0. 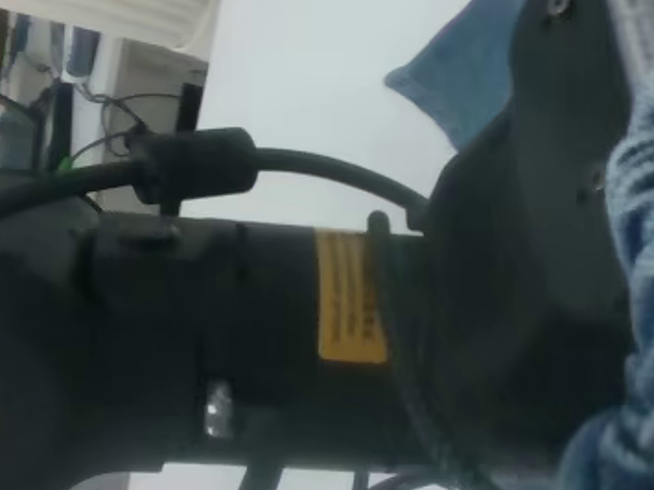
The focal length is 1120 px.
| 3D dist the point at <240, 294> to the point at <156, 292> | 2 centimetres |
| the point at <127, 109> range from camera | 160 centimetres |
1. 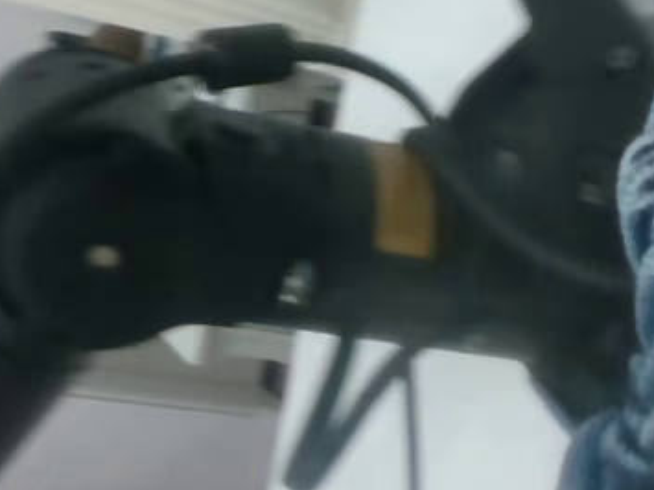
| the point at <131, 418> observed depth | 295 centimetres |
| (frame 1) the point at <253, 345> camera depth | 171 centimetres |
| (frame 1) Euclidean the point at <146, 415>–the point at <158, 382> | 12 centimetres |
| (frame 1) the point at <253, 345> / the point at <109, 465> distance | 141 centimetres |
